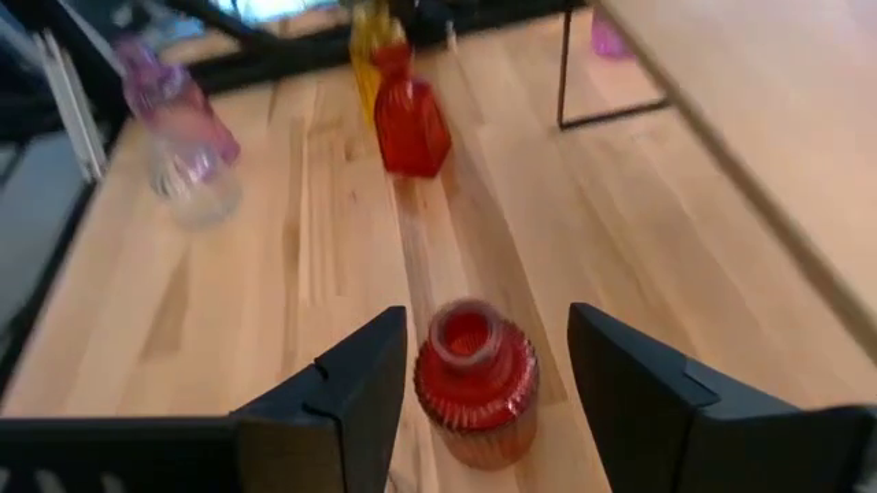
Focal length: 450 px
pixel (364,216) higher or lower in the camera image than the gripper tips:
higher
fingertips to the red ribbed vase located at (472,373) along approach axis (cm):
5
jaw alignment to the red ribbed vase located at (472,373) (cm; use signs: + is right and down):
(0, 5)
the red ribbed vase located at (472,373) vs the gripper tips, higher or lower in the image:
lower
